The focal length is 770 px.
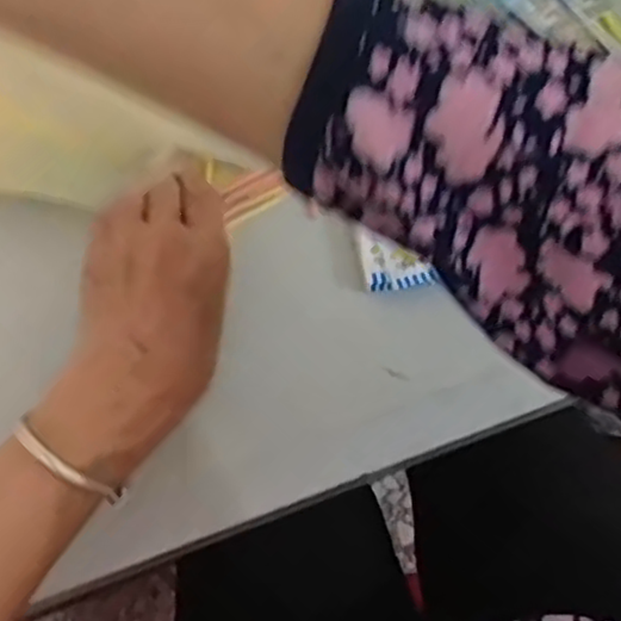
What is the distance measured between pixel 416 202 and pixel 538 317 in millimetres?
62

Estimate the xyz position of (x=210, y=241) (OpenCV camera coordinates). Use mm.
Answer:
(-46, -32, 345)

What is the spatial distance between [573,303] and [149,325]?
170mm

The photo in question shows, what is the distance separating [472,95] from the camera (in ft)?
0.65

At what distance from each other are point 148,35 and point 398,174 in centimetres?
7.4

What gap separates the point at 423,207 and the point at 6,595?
7.55 inches

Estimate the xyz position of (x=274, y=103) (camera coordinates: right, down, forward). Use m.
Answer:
(-0.010, -0.055, 0.199)

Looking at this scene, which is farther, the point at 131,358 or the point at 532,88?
the point at 131,358

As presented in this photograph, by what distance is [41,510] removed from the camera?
27.8 cm

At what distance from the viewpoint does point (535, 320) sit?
0.24 meters

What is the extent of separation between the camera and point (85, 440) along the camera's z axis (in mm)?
296

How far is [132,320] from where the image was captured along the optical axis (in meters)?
0.32

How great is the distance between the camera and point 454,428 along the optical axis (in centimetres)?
39.9

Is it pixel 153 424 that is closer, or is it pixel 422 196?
pixel 422 196

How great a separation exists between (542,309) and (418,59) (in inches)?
3.54

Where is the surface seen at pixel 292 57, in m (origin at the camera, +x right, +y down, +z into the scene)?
(-0.005, -0.064, 0.190)

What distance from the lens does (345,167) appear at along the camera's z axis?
0.21m

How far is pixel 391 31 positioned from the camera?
192 millimetres

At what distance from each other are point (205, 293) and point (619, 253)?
0.17m

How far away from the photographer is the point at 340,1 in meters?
0.19
